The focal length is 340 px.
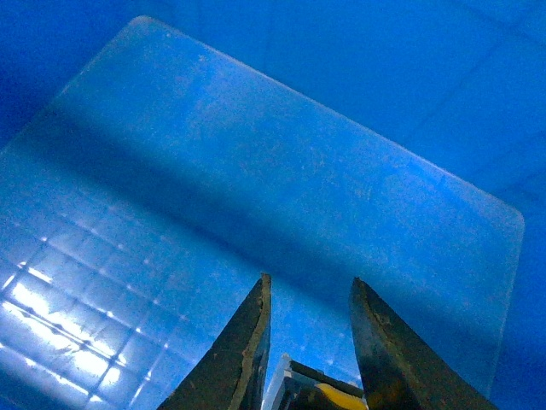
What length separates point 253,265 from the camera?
0.25m

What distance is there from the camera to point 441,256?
273 mm

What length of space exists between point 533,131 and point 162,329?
27.9 cm

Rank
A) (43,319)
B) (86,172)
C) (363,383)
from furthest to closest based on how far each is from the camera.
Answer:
1. (86,172)
2. (43,319)
3. (363,383)

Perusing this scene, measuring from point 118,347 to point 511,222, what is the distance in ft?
1.04

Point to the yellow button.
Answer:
(337, 395)

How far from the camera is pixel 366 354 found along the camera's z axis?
87mm

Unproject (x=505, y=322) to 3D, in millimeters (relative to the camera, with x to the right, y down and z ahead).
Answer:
(173, 82, 263)

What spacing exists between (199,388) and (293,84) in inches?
10.82

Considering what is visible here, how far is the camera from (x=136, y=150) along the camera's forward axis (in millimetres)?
267

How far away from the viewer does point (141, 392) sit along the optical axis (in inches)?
8.43

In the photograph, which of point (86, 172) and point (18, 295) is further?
point (86, 172)

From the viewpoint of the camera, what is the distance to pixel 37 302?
0.730ft

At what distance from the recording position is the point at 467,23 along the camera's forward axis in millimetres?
190

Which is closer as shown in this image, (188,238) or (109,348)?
(109,348)

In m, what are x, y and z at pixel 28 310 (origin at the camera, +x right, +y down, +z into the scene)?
(-0.161, 0.061, 0.220)

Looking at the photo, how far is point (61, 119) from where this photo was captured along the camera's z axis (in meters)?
0.27

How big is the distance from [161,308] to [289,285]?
9.0 centimetres
